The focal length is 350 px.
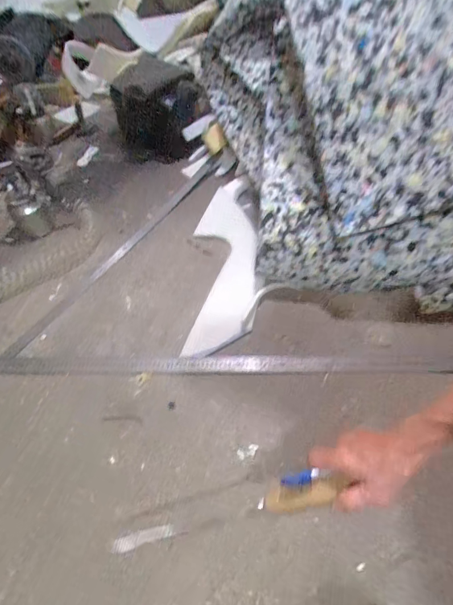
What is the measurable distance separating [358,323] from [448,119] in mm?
456

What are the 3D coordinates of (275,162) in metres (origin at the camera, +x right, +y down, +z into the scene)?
(0.119, -0.340, 0.847)

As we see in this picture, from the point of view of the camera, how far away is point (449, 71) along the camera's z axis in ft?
2.219

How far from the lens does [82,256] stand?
998mm

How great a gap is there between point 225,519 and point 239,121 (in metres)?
1.082

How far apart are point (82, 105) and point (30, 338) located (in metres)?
1.173

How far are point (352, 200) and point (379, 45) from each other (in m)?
0.294

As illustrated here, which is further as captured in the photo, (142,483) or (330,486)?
(142,483)

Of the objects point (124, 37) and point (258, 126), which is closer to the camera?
point (258, 126)

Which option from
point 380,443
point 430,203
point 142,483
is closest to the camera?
point 380,443

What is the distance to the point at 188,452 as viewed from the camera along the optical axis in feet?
2.243

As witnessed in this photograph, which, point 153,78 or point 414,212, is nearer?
point 414,212

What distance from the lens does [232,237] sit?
3.318 ft

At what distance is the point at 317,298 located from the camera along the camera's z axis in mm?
905

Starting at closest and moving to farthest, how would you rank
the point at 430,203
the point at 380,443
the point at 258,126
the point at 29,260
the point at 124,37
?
the point at 380,443
the point at 430,203
the point at 29,260
the point at 258,126
the point at 124,37

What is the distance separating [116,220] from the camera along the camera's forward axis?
1.110 metres

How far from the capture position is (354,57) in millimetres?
674

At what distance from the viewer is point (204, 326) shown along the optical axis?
3.172 ft

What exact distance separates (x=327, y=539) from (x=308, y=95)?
2.738 feet

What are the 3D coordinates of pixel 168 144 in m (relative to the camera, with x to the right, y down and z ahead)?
(-0.207, -0.567, 1.249)

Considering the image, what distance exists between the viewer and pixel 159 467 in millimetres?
671

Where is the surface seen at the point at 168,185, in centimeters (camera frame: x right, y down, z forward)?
(-20.3, -40.8, 121.2)

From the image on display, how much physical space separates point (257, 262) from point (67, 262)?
53.8cm
